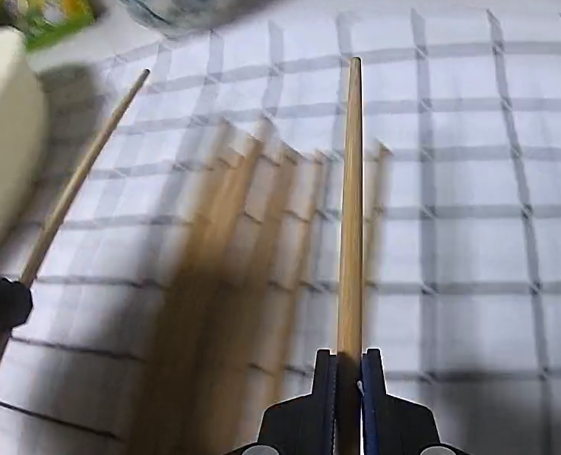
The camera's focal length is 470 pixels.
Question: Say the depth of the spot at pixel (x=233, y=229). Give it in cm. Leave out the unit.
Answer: 23.3

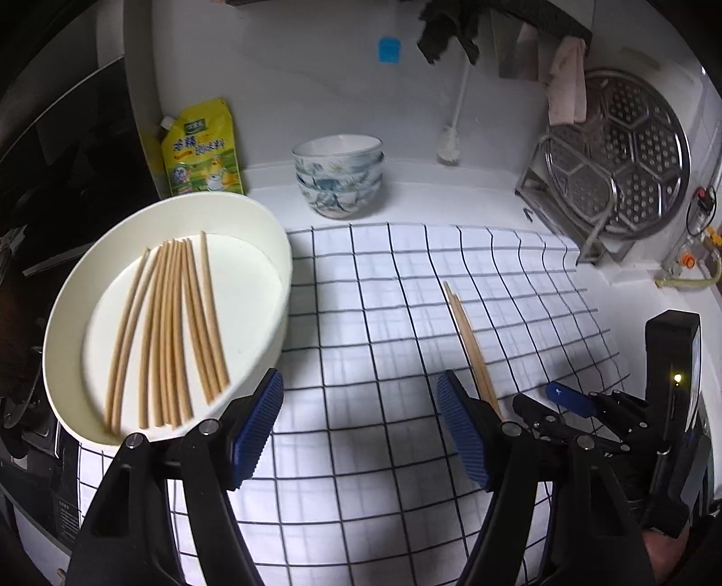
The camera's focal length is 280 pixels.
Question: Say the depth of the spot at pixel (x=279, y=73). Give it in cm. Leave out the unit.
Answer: 28.3

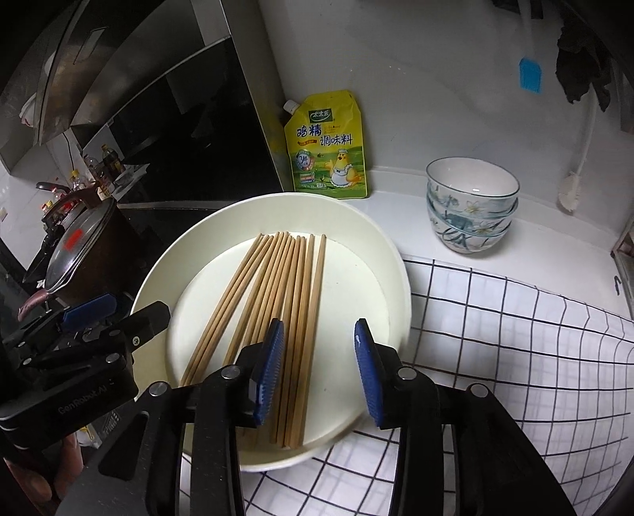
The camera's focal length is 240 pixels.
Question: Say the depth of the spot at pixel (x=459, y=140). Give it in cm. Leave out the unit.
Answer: 26.9

